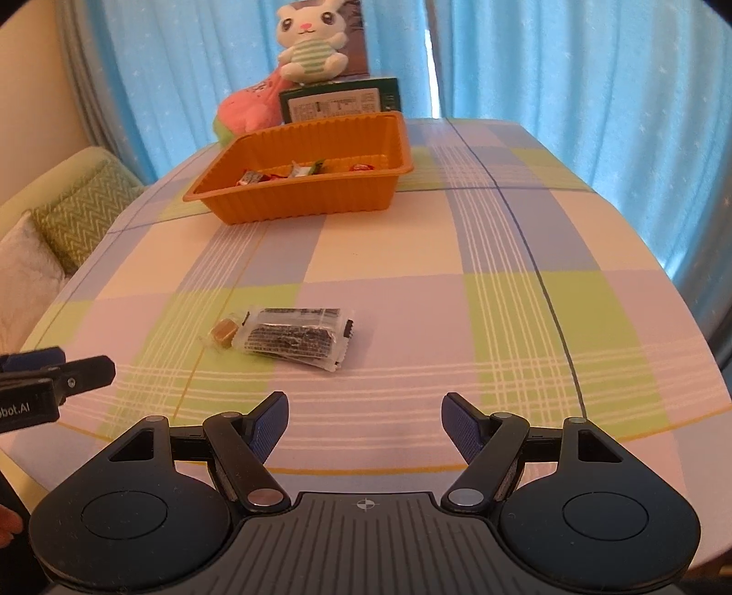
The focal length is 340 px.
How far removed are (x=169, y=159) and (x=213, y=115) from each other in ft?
1.22

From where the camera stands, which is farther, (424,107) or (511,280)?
(424,107)

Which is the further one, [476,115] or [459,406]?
[476,115]

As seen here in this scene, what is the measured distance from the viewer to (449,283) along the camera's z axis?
0.29 m

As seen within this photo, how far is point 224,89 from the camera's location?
82.1 centimetres

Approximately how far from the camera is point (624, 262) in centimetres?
28.2

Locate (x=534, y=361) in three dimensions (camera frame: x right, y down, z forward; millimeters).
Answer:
(121, 32, 221)

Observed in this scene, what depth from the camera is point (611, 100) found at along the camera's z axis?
0.53 m

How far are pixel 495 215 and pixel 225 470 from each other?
37.4cm

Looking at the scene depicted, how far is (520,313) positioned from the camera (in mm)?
254

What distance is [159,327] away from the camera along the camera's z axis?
0.29 meters

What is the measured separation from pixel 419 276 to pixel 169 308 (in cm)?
24.8

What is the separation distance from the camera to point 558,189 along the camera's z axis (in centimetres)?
39.6

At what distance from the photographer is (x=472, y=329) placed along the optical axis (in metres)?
0.25

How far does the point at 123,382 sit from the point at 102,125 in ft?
5.02

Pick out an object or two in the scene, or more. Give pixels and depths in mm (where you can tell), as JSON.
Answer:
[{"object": "small brown candy", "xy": [223, 330], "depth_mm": 261}, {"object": "dark clear-wrapped packet", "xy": [295, 338]}, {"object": "orange tray", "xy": [301, 206], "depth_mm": 377}]

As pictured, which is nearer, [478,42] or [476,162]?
[476,162]

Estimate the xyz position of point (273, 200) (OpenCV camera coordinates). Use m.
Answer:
(-0.104, -0.133, 0.367)
